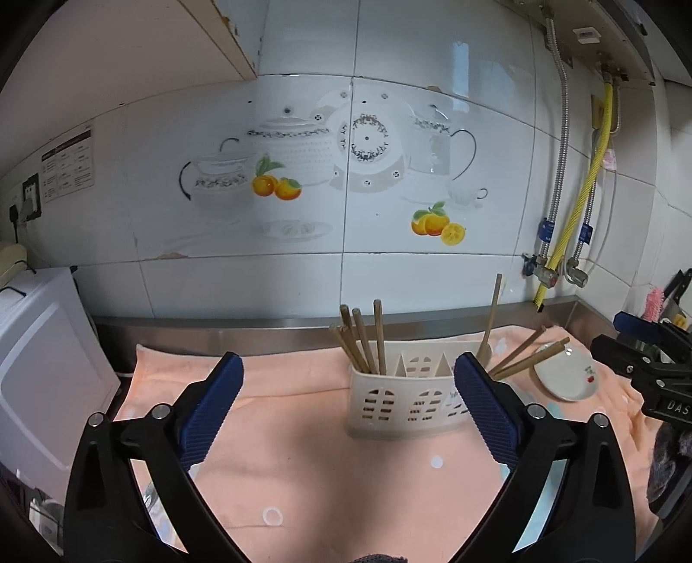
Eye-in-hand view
viewer distance to the spot at x=471, y=170:
356 mm
the spot at x=392, y=289/the spot at x=156, y=212 farther from lens:
the spot at x=392, y=289
closest between the spot at x=416, y=463 and the spot at x=475, y=254:
the spot at x=416, y=463
point-to-point distance the spot at x=471, y=170–the spot at x=380, y=266:
211 mm
depth to the spot at x=380, y=266:
406 mm
camera depth of the spot at x=261, y=327:
392 mm
